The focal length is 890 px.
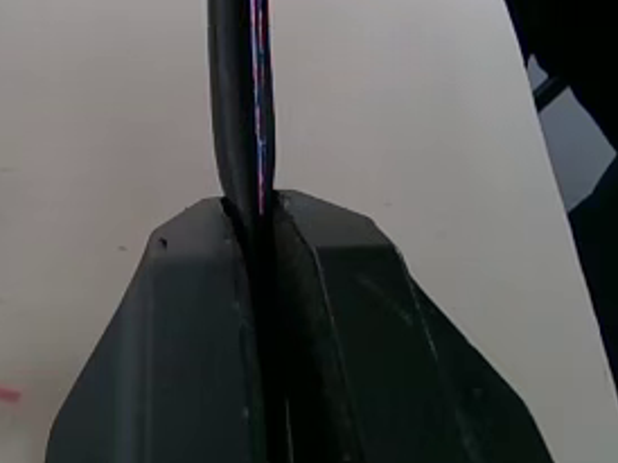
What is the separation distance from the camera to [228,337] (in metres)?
0.071

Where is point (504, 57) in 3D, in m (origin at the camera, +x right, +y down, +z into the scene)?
(0.068, -0.062, 0.325)

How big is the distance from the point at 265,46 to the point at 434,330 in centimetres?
3.9

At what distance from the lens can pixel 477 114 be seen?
29.2cm

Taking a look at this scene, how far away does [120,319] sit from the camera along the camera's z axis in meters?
0.075

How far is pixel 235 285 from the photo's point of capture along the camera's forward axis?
0.077 meters

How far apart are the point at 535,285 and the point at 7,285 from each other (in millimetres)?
134

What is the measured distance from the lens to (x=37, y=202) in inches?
7.99

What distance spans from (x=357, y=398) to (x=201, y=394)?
11 mm

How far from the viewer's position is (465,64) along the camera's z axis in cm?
31.2

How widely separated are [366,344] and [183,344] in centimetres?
1.4

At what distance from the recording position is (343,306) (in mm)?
73

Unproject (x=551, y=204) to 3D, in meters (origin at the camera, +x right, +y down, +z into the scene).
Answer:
(0.069, -0.009, 0.271)

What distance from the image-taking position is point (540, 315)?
0.237 metres

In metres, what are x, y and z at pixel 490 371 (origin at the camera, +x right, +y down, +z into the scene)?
(0.014, 0.010, 0.073)

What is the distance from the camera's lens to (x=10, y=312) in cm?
18.1
